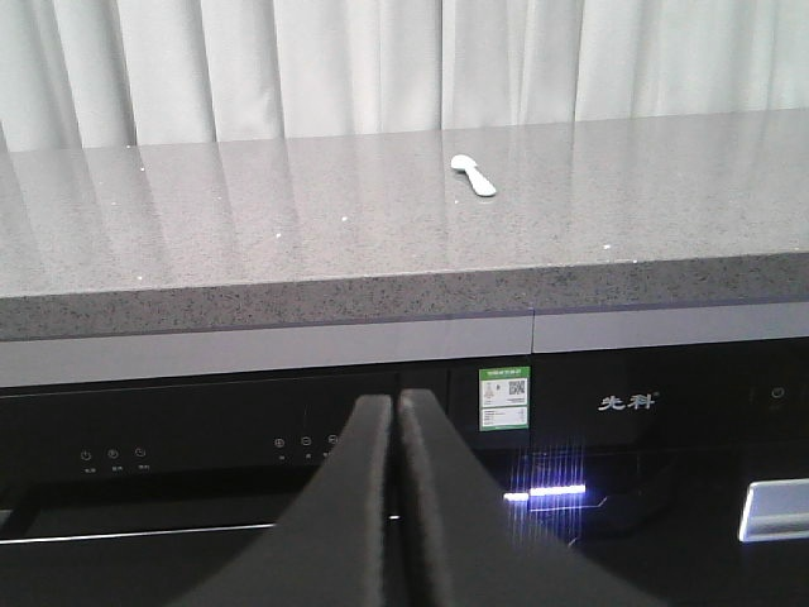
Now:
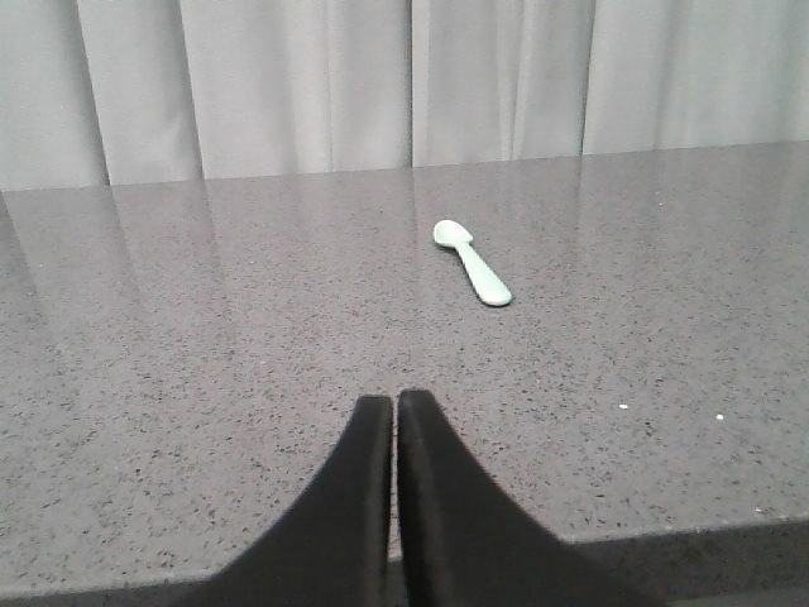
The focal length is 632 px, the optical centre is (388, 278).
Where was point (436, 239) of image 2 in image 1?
[452, 166]
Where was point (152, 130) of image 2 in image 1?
[249, 101]
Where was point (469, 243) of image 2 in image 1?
[474, 167]
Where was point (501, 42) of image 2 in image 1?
[510, 34]
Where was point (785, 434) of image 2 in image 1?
[628, 238]
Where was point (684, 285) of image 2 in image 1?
[608, 186]
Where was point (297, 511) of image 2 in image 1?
on the gripper
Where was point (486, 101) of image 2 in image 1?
[498, 79]
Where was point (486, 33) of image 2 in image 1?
[498, 27]
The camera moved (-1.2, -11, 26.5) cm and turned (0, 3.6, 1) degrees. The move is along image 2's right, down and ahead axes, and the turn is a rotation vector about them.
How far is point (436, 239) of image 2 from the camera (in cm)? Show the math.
Same point in image 1: (452, 166)
Lens distortion: small
With the camera's turn undone = (452, 166) rotated by (0, -3.6, -1) degrees = (410, 166)
Disparity in y = 166 - 239 = -73 px
Pixels from centre = 166 - 278 = -112 px
Depth = (focal length * move down - pixels from centre * move ahead) / disparity = (632 * (-11) - (-112) * 26.5) / (-73) = (-6952 - (-2968)) / (-73) = -3984 / (-73) = 54.6 cm
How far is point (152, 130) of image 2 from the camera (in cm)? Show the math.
Same point in image 1: (249, 101)
Lens distortion: small
With the camera's turn undone = (249, 101) rotated by (0, -3.6, -1) degrees = (204, 101)
Disparity in x = 204 - 152 = 52 px
Pixels from centre = 204 - 388 = -184 px
Depth = (focal length * move right - pixels from centre * move ahead) / disparity = (632 * (-1.2) - (-184) * 26.5) / 52 = (-758.4 - (-4876)) / 52 = 4117.6 / 52 = 79.2 cm
